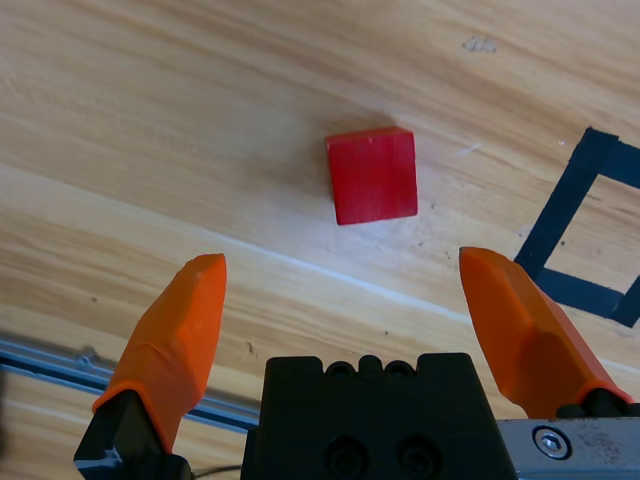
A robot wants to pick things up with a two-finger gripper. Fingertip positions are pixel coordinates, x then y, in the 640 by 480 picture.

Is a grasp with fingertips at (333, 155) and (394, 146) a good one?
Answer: No

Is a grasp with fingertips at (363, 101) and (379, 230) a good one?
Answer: Yes

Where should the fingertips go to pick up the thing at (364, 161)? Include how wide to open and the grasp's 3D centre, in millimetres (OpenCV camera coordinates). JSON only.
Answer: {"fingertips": [[308, 178], [423, 161]], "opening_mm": 62, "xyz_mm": [25, -39, 212]}

